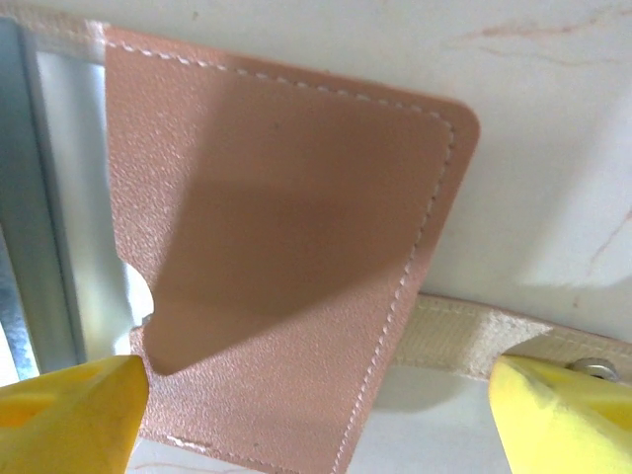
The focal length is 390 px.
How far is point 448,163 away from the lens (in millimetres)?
66

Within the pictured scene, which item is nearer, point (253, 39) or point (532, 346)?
point (253, 39)

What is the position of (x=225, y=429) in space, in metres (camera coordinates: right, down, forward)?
(-0.023, 0.050, 0.101)

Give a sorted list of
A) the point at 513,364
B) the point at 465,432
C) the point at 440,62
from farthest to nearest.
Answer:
the point at 465,432 → the point at 513,364 → the point at 440,62

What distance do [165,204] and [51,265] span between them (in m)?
0.04

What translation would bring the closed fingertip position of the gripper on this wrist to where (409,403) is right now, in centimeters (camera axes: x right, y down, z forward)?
(2.4, 1.1, 0.9)

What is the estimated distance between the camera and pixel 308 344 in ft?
0.28

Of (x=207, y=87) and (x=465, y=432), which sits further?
(x=465, y=432)

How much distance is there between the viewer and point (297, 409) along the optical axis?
0.311 feet

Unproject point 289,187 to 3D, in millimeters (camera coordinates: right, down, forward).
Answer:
(-4, -9, 71)

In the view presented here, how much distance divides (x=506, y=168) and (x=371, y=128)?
27 mm

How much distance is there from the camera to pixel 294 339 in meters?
0.09

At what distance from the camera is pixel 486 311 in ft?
0.28

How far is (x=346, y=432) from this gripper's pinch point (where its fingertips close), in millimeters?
17

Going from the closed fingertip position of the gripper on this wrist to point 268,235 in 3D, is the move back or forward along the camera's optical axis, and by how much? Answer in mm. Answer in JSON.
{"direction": "back", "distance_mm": 19}

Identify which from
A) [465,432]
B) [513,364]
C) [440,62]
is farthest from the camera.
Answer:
[465,432]

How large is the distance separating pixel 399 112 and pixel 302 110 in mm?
16

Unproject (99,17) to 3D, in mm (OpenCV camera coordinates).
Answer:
(-37, -37, 65)

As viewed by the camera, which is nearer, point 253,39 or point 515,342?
point 253,39

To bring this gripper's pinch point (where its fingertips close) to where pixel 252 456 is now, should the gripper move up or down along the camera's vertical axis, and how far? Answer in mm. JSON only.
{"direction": "down", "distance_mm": 26}

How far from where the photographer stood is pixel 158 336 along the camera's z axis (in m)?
0.09

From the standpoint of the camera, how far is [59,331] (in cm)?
10.2

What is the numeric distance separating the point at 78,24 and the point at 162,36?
0.049ft

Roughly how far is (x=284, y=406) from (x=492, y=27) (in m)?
0.09

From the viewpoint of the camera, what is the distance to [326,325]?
0.08 m

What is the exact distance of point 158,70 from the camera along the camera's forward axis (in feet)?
0.21

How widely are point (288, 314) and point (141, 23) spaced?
6.0 centimetres
